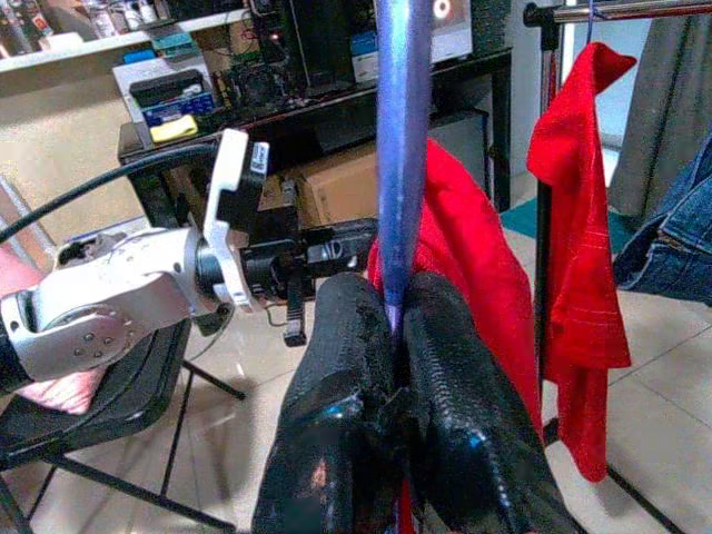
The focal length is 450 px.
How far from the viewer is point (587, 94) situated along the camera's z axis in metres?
0.546

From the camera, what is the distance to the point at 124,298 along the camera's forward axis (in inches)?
10.19

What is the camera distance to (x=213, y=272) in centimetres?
27.1

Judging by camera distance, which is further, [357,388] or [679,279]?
[679,279]

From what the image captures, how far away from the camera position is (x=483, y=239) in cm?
14.4

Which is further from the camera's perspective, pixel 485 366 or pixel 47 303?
pixel 47 303

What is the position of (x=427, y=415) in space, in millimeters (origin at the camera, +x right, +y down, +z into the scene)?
(10, 21, 61)

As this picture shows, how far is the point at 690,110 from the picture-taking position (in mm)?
1192

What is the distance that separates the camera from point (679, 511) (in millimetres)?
848

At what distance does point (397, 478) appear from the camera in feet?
0.207

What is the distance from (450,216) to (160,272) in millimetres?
188

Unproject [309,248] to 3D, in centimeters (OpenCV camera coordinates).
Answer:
(-2.9, -0.8, 28.6)

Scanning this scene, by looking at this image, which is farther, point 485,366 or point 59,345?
point 59,345

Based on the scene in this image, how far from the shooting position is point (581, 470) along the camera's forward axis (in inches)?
32.04

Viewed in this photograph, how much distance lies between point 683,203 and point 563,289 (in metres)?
0.232

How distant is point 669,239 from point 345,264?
13.55 inches

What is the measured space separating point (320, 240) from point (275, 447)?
0.228 m

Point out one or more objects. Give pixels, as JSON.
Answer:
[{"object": "blue hanger stem", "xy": [399, 134]}]
